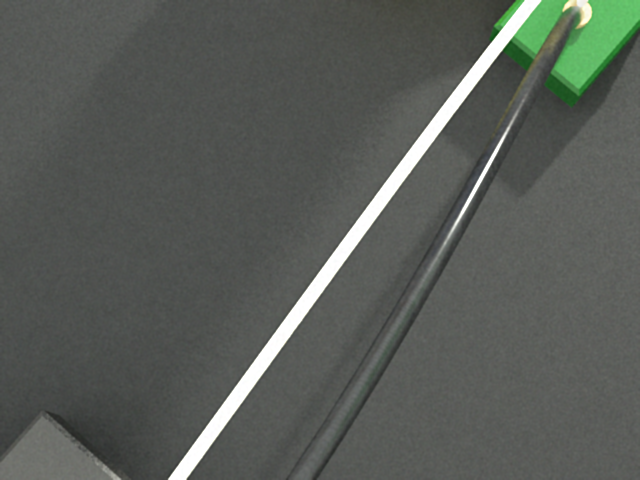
[request] Looking at this photo, what's the depth of the surface at (188, 470)?
(1) 831 mm (2) 540 mm (3) 228 mm (4) 351 mm
[reply] 2
[request] Need the closer of the surface at (17, 78) and the surface at (534, 0) to the camera.
(1) the surface at (17, 78) (2) the surface at (534, 0)
[reply] 2
[request] Depth estimate for the surface at (582, 23), please.
(1) 90 mm (2) 180 mm (3) 362 mm (4) 728 mm
[reply] 4
[request] What is the depth value of the surface at (1, 333)?
(1) 1369 mm (2) 736 mm (3) 2545 mm
[reply] 2
